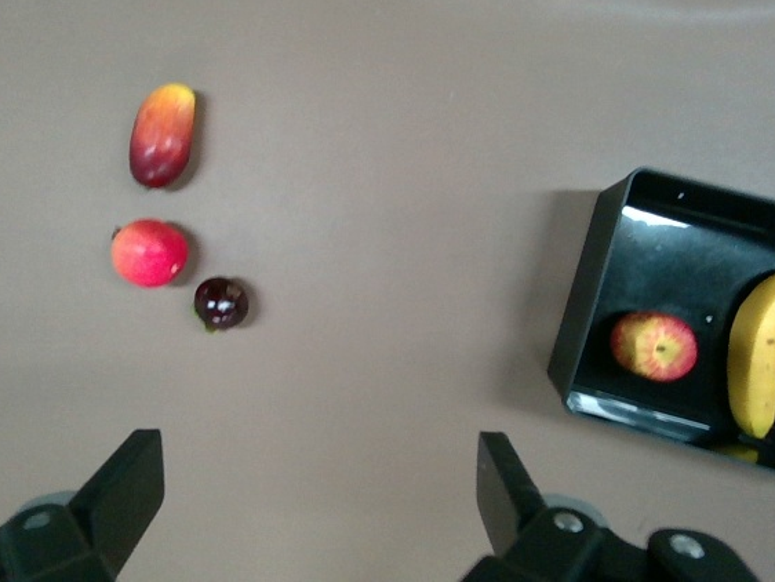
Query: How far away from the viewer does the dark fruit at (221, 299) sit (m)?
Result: ~0.584 m
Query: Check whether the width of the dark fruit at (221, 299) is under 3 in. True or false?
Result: True
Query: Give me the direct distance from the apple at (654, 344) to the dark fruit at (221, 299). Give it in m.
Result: ~0.448 m
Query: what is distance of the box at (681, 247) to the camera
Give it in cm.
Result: ~58.2 cm
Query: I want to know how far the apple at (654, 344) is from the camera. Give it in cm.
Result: ~52.6 cm
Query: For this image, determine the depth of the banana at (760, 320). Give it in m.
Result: ~0.538 m
